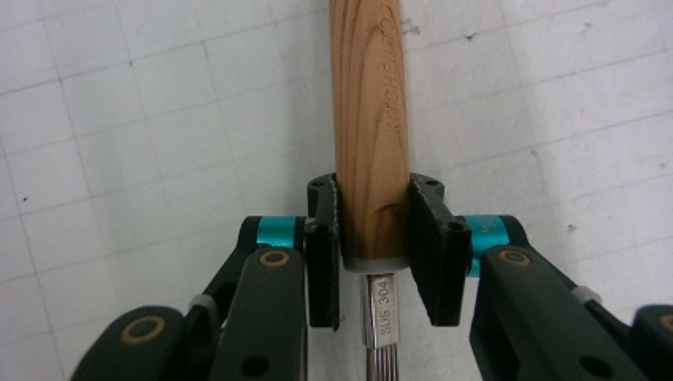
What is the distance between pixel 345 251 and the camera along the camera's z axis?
0.083 meters

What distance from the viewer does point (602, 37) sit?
110 millimetres

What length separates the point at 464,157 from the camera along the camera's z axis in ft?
0.362

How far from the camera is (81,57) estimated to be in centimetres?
10.9

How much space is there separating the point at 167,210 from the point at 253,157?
0.106ft

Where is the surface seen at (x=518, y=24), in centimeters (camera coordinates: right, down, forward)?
(5.8, -5.3, 11.0)

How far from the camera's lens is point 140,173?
0.110 metres

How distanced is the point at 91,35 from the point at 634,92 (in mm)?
175

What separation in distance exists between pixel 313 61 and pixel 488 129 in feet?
0.196

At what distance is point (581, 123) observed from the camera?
0.110m

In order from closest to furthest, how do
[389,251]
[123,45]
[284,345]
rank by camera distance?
[284,345] < [389,251] < [123,45]

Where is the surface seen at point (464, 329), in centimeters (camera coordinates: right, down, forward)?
(4.1, 4.5, 11.1)

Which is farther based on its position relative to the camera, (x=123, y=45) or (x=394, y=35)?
(x=123, y=45)

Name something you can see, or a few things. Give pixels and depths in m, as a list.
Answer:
- light wooden handle [369, 119]: 0.081 m
- steel shaft [378, 326]: 0.084 m

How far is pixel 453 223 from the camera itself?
0.066 metres

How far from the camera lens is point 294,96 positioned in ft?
0.361

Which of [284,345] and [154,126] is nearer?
[284,345]
